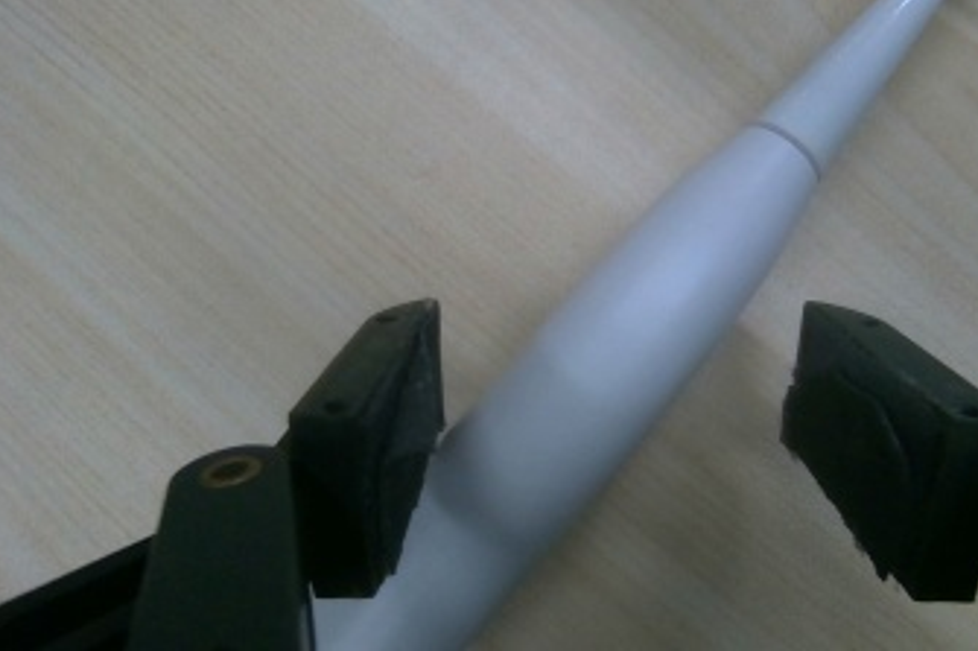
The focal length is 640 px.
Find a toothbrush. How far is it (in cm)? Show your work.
Location: (526, 459)
Endpoints: (602, 260), (708, 350)
Apparent span = √((708 - 602)² + (350 - 260)²) = 139 px
True span ≈ 2.5 cm
Distance from the camera = focal length · true span / apparent span = 640 · 2.5 / 139 = 11.5 cm
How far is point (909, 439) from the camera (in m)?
0.070
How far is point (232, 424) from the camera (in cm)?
12.1
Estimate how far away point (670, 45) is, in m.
0.127
